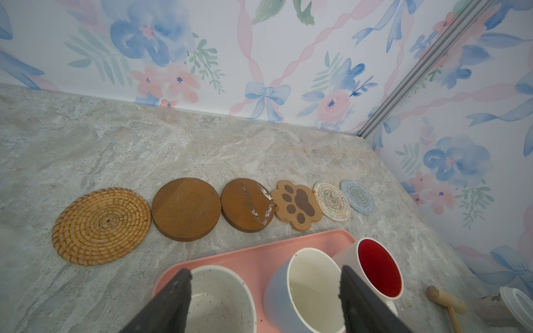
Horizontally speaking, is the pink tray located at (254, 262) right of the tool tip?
No
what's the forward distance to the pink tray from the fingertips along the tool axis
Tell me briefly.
The pink tray: 0.139 m.
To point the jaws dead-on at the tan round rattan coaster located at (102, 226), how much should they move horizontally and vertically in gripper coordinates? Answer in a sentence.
You'd move 0.218 m left and 0.091 m down.
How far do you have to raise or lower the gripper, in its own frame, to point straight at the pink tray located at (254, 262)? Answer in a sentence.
Go 0.169 m down.
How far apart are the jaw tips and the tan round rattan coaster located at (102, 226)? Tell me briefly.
Around 0.271 m to the tan round rattan coaster.
